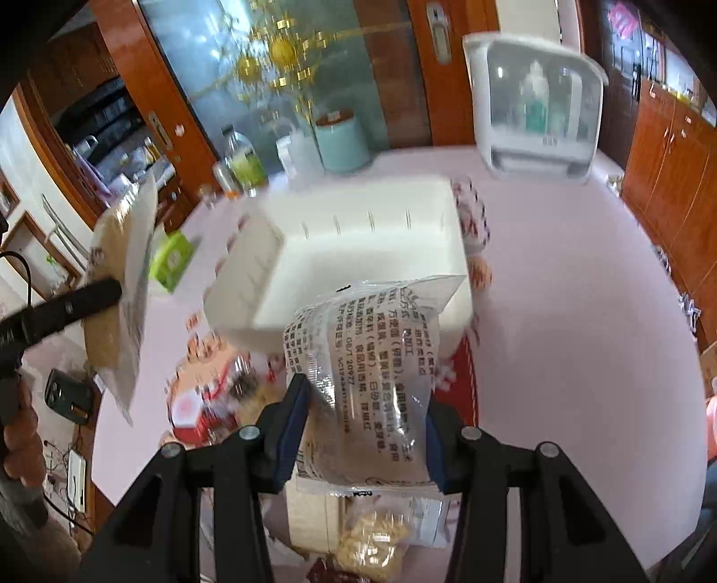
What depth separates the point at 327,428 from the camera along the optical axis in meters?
0.107

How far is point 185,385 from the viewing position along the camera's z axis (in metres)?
0.358

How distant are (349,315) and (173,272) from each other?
0.565 meters

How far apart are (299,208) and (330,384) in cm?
37.7

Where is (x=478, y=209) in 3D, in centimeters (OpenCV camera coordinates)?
(20.4, -17.1, 41.7)

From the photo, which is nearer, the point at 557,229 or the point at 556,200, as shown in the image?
the point at 557,229

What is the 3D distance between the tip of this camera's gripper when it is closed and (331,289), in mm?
270

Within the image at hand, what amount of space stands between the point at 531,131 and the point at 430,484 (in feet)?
1.781

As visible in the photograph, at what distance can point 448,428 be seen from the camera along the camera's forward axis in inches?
3.12

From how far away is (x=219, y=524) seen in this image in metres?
0.040

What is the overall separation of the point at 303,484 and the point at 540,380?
0.270 metres

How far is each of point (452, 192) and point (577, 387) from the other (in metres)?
0.286

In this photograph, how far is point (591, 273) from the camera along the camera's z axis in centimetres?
29.9

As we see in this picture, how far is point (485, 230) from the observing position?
387mm

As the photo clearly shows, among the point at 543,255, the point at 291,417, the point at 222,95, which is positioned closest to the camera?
the point at 291,417

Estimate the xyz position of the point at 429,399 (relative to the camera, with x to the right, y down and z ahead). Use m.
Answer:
(0.026, 0.034, 0.097)

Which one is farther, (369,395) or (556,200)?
(556,200)

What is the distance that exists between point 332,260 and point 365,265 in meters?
0.056

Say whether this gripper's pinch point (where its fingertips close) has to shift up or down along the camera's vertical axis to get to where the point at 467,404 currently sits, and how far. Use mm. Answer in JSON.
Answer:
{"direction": "down", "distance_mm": 65}

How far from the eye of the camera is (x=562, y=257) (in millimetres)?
326

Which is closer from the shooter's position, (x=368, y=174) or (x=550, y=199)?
(x=550, y=199)

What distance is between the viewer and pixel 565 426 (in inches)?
8.42

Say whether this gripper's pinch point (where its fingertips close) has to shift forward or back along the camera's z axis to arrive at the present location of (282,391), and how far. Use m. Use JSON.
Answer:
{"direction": "forward", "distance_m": 0.189}

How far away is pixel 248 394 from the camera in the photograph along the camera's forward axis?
0.301 metres

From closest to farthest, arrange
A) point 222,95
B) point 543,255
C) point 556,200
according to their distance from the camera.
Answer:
point 543,255 → point 556,200 → point 222,95

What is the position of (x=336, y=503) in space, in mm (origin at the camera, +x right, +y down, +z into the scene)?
(-22, 182, 209)

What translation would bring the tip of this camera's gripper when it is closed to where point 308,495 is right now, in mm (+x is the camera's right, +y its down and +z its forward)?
(-50, 142, 86)
